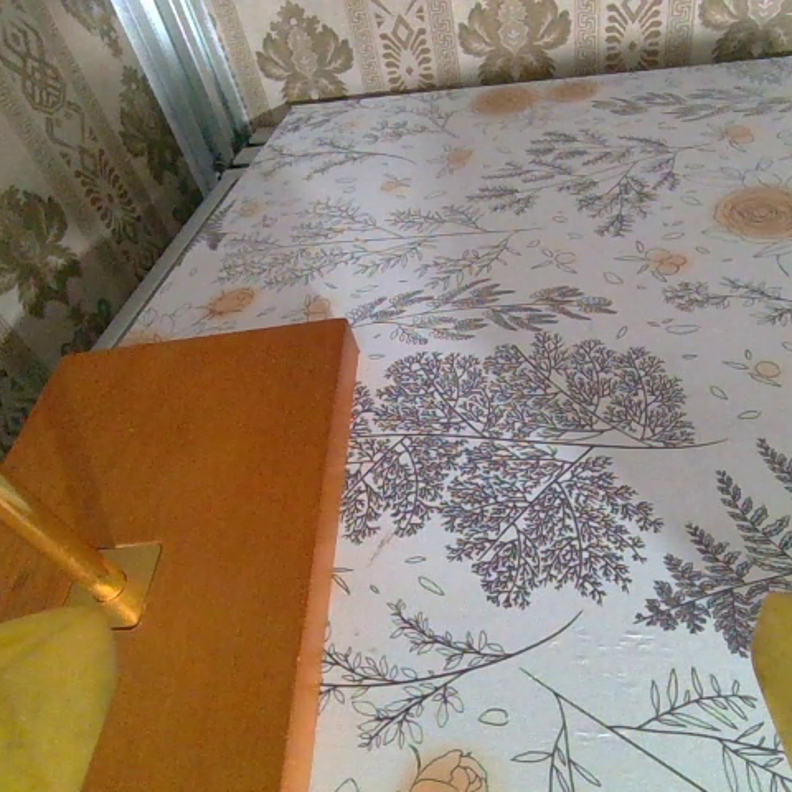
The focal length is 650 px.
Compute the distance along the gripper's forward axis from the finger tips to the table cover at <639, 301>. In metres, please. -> 0.17 m
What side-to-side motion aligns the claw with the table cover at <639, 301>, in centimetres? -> Right by 8 cm
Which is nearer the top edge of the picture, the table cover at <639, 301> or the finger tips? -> The table cover at <639, 301>
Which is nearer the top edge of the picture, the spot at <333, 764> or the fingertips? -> The fingertips
